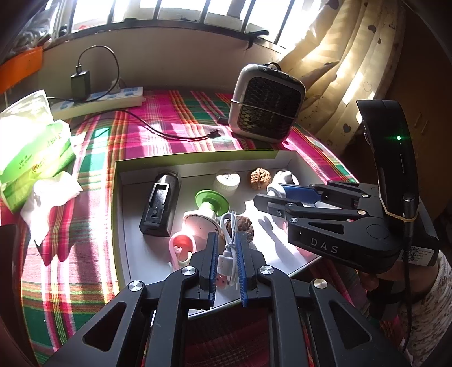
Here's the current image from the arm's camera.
1. The small heater vs the dark walnut at <261, 177>, which is nearer the lens? Return JSON.
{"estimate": "dark walnut"}
2. 40mm wide hole, the dark walnut at <261, 177> pass or not
Return JSON.
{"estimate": true}
